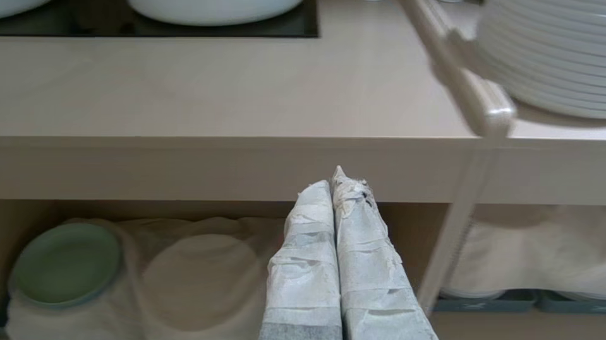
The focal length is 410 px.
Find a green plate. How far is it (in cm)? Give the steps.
Location: (67, 262)
Endpoints: (43, 306), (92, 224)
Span in the image = √((92 − 43)² + (306 − 224)²) = 96 px
True span ≈ 19.3 cm
Distance = focal length × true span ÷ span in the image = 410 × 19.3 ÷ 96 = 82.4 cm
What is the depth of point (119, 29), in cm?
62.6
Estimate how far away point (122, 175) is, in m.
0.468
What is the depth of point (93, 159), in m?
0.451
